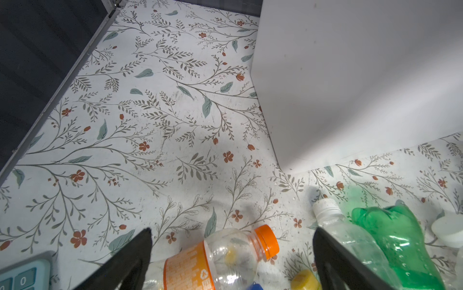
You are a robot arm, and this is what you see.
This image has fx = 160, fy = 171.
To line the green bottle seen at <391, 224> up vertically with the orange-capped bottle seen at <217, 265> in the picture, must the green bottle seen at <391, 224> slide to the left?
Answer: yes
For an observer opposite the camera and looking at it, does the orange-capped bottle seen at <217, 265> appear to the right of the green bottle seen at <391, 224>?
Answer: yes
